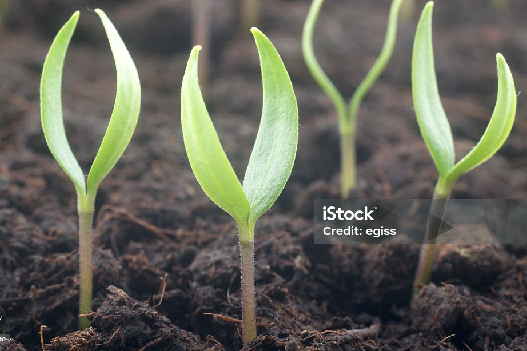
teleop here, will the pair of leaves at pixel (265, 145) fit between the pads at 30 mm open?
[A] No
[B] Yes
B
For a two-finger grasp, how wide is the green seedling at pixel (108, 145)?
10 mm
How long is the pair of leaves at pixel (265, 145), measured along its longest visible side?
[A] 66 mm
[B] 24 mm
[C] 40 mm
B
